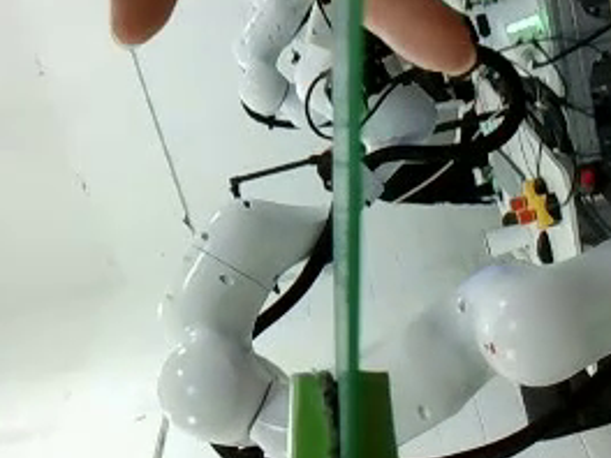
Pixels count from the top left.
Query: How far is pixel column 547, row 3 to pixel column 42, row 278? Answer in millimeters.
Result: It's about 4538 millimeters.
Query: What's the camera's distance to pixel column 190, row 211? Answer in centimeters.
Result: Estimated at 543.1 centimeters.
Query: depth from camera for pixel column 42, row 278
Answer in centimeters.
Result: Maybe 555.1 centimeters.
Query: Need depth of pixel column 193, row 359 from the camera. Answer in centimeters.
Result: Its depth is about 87.5 centimeters.
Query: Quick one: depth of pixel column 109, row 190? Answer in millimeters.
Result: Roughly 5286 millimeters from the viewpoint.
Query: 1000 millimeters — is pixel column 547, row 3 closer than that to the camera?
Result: Nope.
